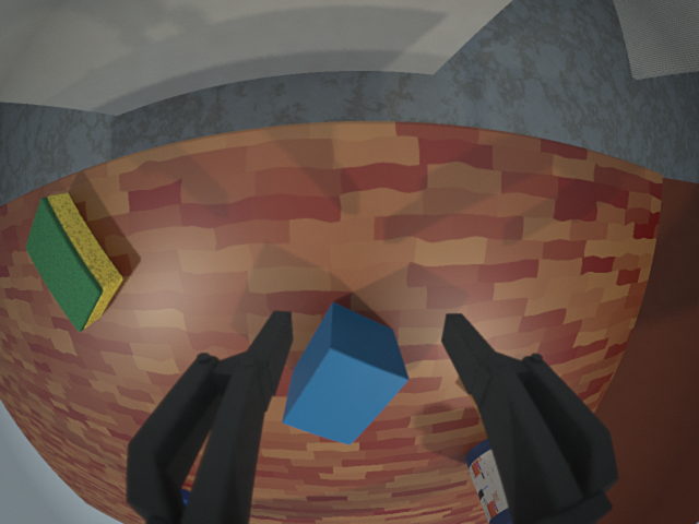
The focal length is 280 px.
Query: quick q: the spot at (x=555, y=342) farther from cam than the sponge at (x=71, y=261)? Return JSON.
Result: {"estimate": true}
Query: Report the depth difference of the spot at (x=272, y=38) with respect to the block at (x=344, y=377). In centimetres, please. Roughly is fine. Return JSON.
Result: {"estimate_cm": 42}
Query: Which one is more in the foreground, the spot at (x=388, y=286) or the spot at (x=205, y=63)? Return JSON.
Result: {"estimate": "spot at (x=388, y=286)"}
Query: Which of these is closer to the viewer: the spot at (x=391, y=75) or the spot at (x=490, y=235)? Return JSON.
Result: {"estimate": "spot at (x=490, y=235)"}
Query: Tell me how far into the scene the spot at (x=323, y=66) sits, measured from the camera. In centimetres, please. Roughly is fine. Return JSON.
Result: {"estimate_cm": 79}
Query: How much is the distance from the spot at (x=555, y=342) to the spot at (x=272, y=38), in centimetres? Roughly is fine. Return JSON.
Result: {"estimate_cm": 84}
Query: I need the actual distance from the block at (x=344, y=377) to the sponge at (x=71, y=261), not the on-screen one. In centimetres, please. Roughly is fine. Return JSON.
Result: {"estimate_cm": 21}
